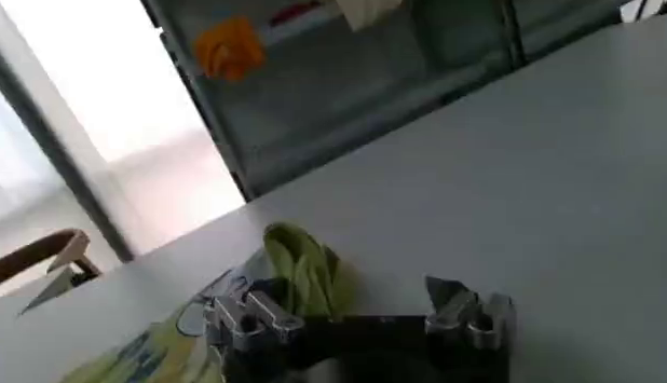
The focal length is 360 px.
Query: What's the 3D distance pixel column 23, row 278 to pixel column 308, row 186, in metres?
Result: 1.75
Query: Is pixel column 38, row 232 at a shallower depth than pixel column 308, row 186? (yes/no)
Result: No.
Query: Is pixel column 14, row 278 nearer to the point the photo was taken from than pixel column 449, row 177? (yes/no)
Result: No.
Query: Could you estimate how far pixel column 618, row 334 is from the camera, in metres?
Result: 0.16
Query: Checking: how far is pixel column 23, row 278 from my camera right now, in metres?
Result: 1.58
